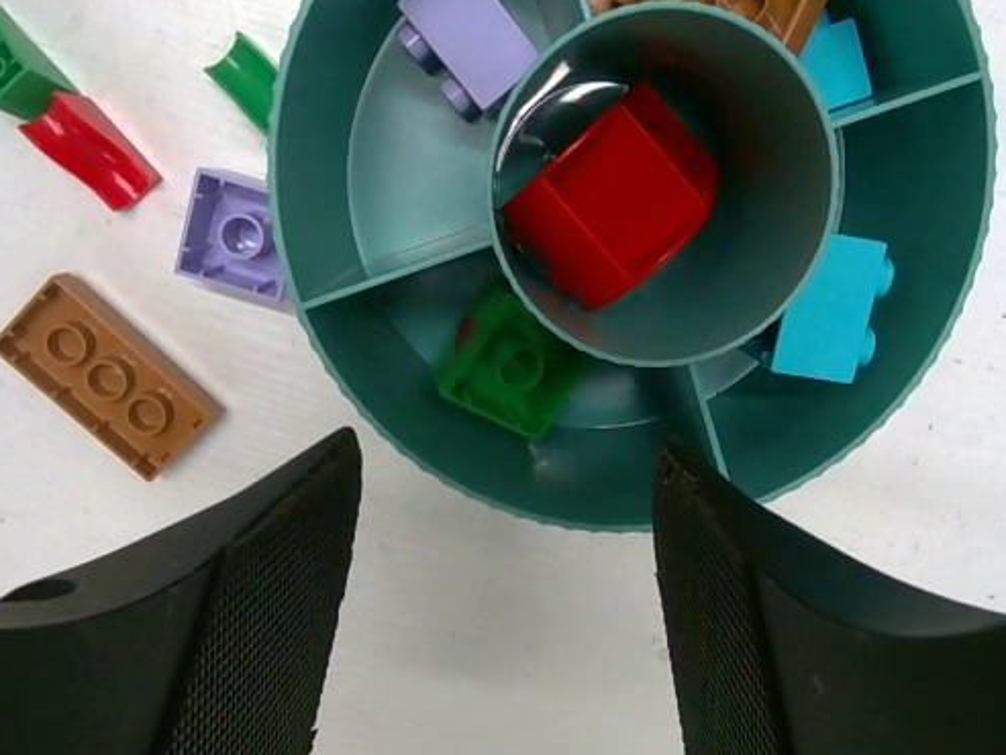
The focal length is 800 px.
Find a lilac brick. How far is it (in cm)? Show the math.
Location: (462, 29)
Endpoints: (427, 68), (502, 5)
Span in pixels = √((502 - 427)² + (68 - 5)²) = 98 px
Real span ≈ 2.4 cm
Depth = focal length · real span / span in pixels = 800 · 2.4 / 98 = 19.6 cm
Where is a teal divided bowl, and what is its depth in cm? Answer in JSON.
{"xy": [394, 243], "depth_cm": 22.8}
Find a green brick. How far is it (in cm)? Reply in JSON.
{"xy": [9, 66], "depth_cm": 22.4}
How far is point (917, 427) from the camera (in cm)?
27.6
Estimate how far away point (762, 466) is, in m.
0.186
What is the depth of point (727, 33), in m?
0.144
